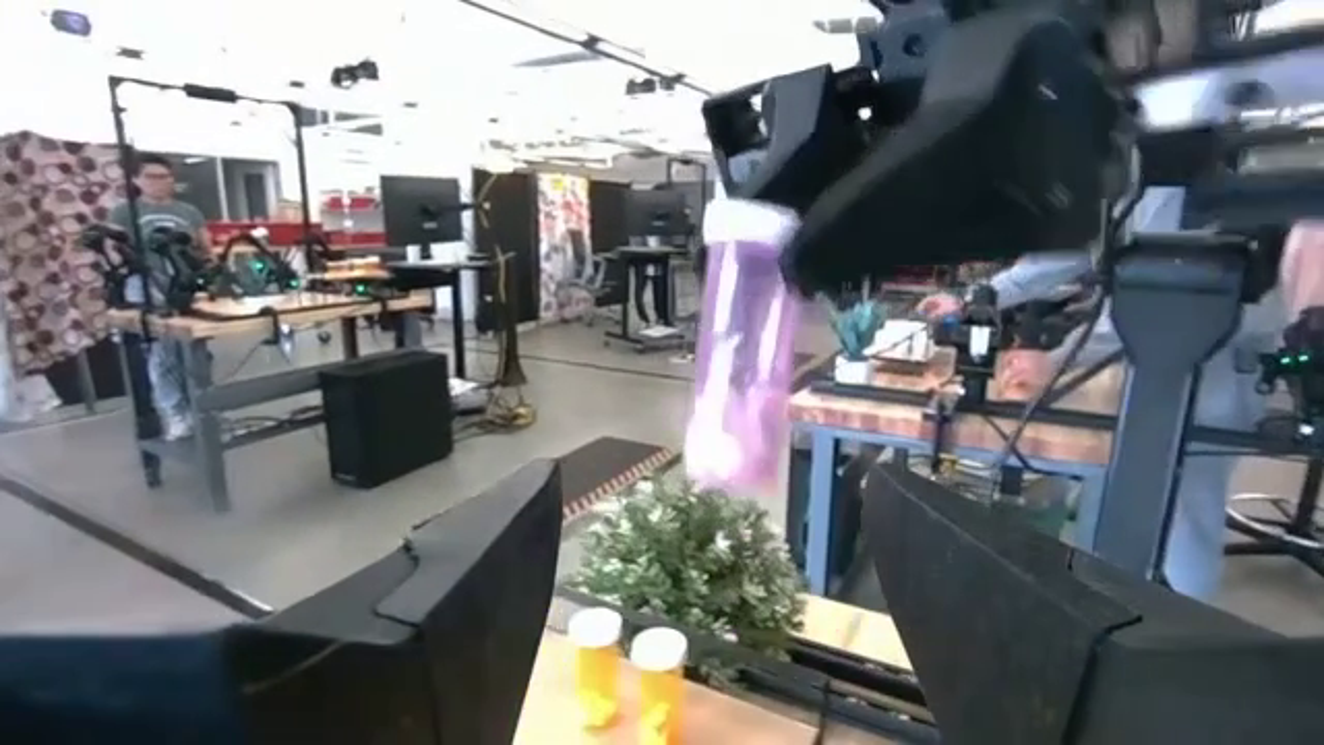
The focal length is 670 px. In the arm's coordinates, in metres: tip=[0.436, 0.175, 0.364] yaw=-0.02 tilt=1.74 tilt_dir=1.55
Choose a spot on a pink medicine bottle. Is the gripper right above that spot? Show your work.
Pink medicine bottle: at (737, 344)
Where the gripper would land: (728, 494)
Error right in the picture ≈ 0.001 m
Error up in the picture ≈ 0.002 m
Picture right, in the arm's axes = (cos(yaw), sin(yaw)) = (cos(-0.02), sin(-0.02)) = (1.000, -0.020)
Picture up, in the arm's axes = (-sin(yaw), cos(yaw)) = (0.020, 1.000)
Move = error right * picture right + error up * picture up = 0.001 * (1.000, -0.020) + 0.002 * (0.020, 1.000) = (0.001, 0.002) m
New position = tip + move = (0.436, 0.175) + (0.001, 0.002) = (0.437, 0.177) m
Length of the move = sqrt(0.001^2 + 0.002^2) = 0.002 m
Lined up (within 0.02 m)? 0.002 < 0.02, so yes
